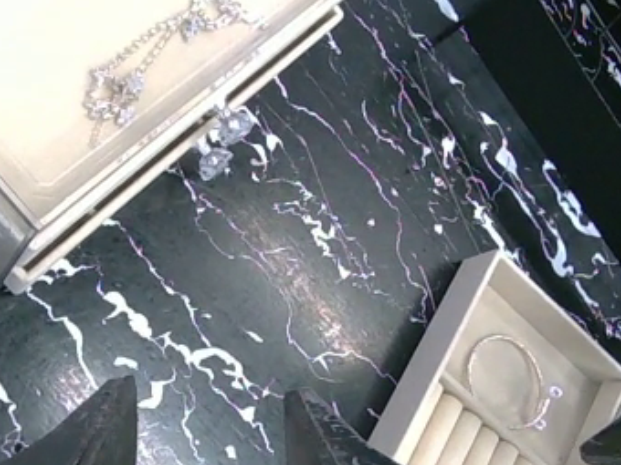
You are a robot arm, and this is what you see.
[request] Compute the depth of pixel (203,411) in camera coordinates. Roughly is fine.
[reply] 34 cm
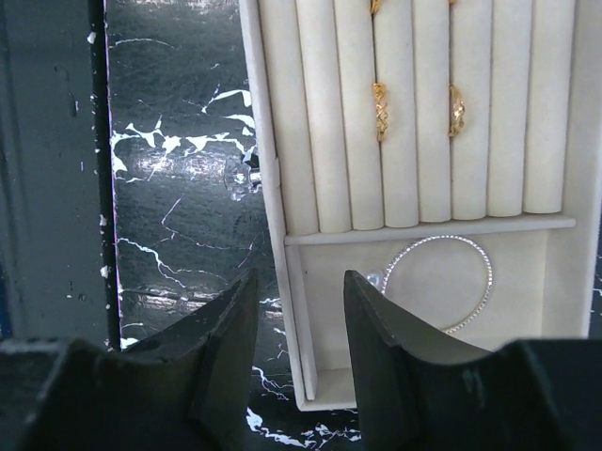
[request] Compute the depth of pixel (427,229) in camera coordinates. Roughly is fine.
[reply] 16 cm
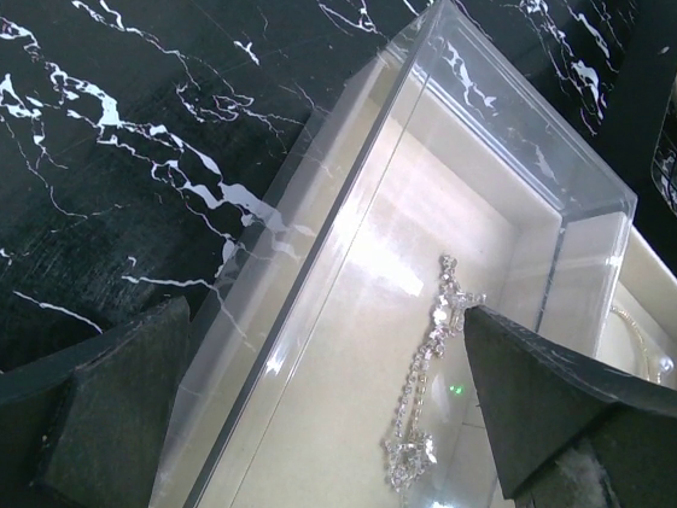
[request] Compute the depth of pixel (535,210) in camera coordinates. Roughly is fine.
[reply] 25 cm
